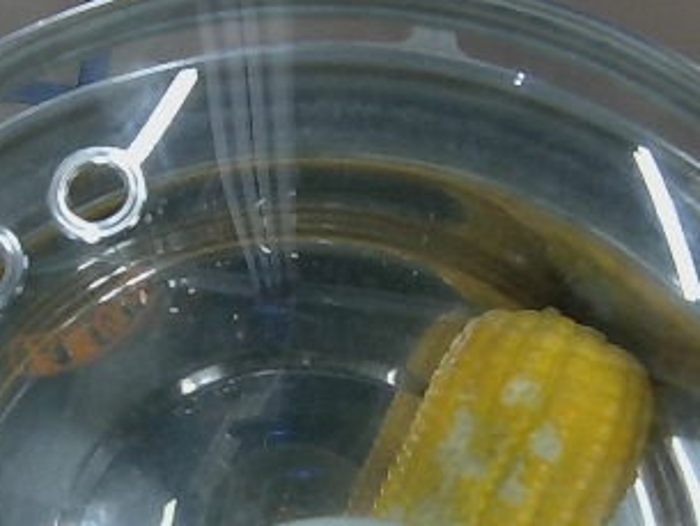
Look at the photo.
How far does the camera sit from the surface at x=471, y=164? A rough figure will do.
About 0.21m.
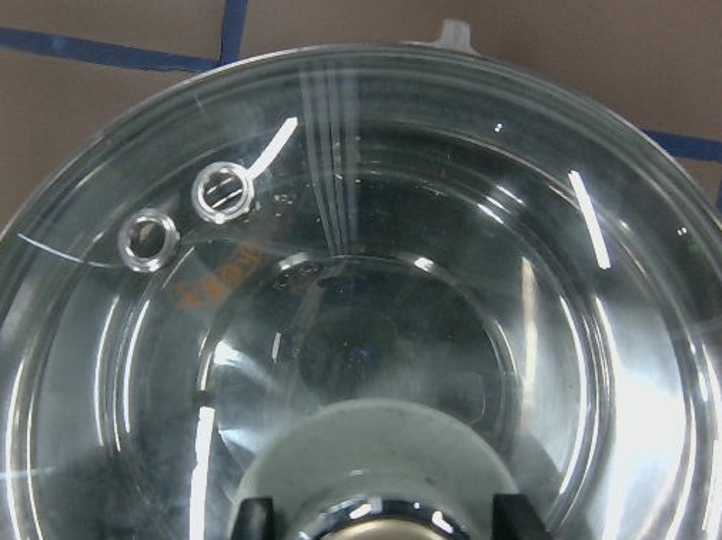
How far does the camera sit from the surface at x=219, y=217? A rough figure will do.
About 0.21m.
